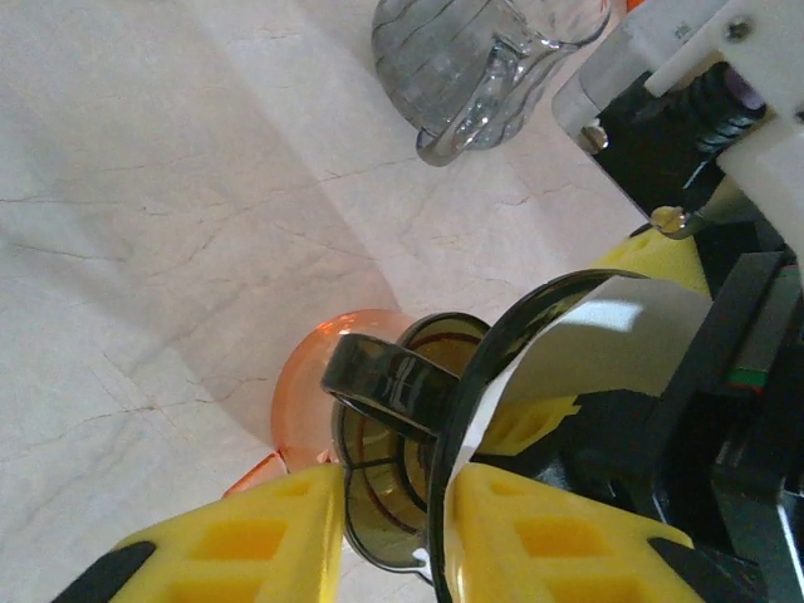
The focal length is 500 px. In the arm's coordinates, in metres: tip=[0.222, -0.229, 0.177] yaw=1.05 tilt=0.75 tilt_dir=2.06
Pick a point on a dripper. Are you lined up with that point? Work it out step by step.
Dripper: at (390, 377)
Spot straight below the gripper: (247, 425)
Error right in the picture ≈ 0.001 m
Error up in the picture ≈ 0.022 m
Picture right, in the arm's axes = (cos(yaw), sin(yaw)) = (cos(1.05), sin(1.05)) = (0.498, 0.867)
Picture up, in the arm's axes = (-sin(yaw), cos(yaw)) = (-0.867, 0.498)
Move = error right × picture right + error up × picture up = 0.001 × (0.498, 0.867) + 0.022 × (-0.867, 0.498) = (-0.019, 0.012) m
Target = tip + move = (0.222, -0.229) + (-0.019, 0.012) = (0.203, -0.217) m
Distance to move = √((-0.019)² + 0.012²) = 0.022 m
Lined up (within 0.02 m)? 0.022 ≥ 0.02, so no
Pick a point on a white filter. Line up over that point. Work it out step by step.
White filter: at (603, 346)
Spot straight below the gripper: (247, 425)
Error right in the picture ≈ 0.058 m
Error up in the picture ≈ 0.028 m
Picture right, in the arm's axes = (cos(yaw), sin(yaw)) = (cos(1.05), sin(1.05)) = (0.498, 0.867)
Picture up, in the arm's axes = (-sin(yaw), cos(yaw)) = (-0.867, 0.498)
Move = error right × picture right + error up × picture up = 0.058 × (0.498, 0.867) + 0.028 × (-0.867, 0.498) = (0.005, 0.064) m
Target = tip + move = (0.222, -0.229) + (0.005, 0.064) = (0.227, -0.165) m
Distance to move = √(0.005² + 0.064²) = 0.064 m
Lined up before the move (within 0.02 m)? 0.064 ≥ 0.02, so no
